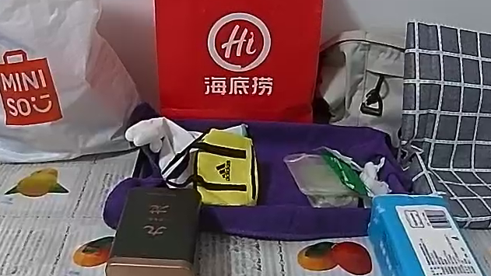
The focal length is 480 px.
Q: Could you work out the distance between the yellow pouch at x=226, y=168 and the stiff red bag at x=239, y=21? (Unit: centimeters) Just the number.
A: 20.7
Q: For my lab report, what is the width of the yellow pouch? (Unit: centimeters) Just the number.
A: 7.6
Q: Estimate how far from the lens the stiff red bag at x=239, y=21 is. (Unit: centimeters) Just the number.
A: 61.2
